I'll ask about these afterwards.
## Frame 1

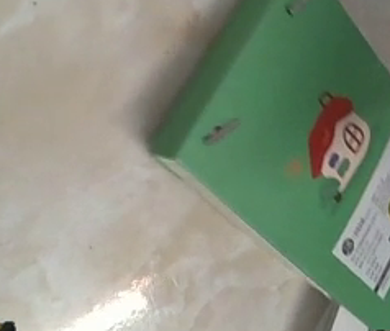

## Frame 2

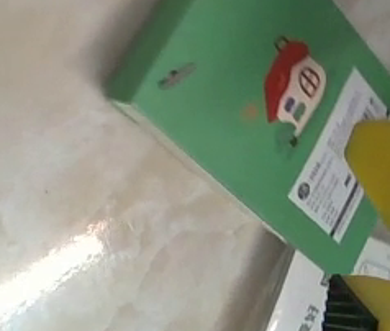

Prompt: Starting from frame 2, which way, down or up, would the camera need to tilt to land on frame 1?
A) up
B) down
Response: A)

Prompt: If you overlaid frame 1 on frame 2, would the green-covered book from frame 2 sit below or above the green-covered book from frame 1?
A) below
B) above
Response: B)

